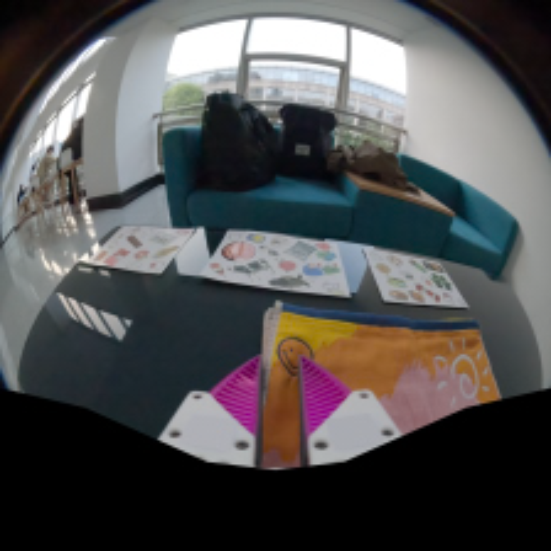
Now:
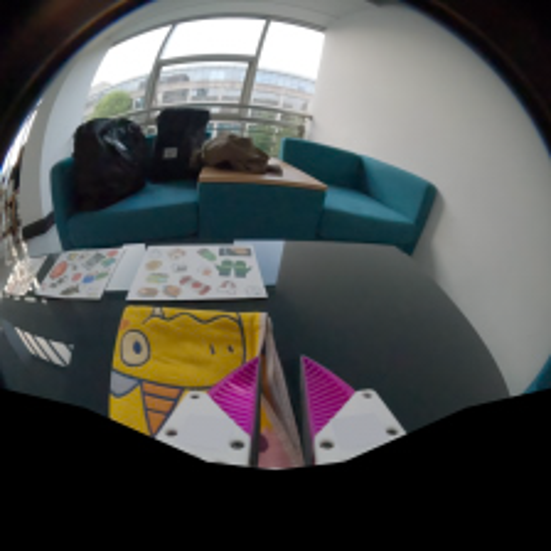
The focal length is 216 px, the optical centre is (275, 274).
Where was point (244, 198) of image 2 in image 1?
[395, 211]
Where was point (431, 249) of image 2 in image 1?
[510, 280]
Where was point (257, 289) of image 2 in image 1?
[460, 301]
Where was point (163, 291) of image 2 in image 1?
[408, 296]
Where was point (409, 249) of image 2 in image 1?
[495, 276]
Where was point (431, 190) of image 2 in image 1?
[516, 226]
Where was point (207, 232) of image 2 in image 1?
[357, 237]
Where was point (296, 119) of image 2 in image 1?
[392, 132]
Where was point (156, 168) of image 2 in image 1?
[285, 162]
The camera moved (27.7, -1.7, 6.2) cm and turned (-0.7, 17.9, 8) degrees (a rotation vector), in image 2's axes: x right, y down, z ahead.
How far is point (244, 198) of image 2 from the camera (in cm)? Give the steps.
Match in image 1: (395, 211)
Lens distortion: too large to triangulate
Depth by eye ~ 69.3 cm
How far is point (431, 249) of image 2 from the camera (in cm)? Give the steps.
Match in image 1: (510, 280)
Lens distortion: too large to triangulate
Depth by eye ~ 94.7 cm
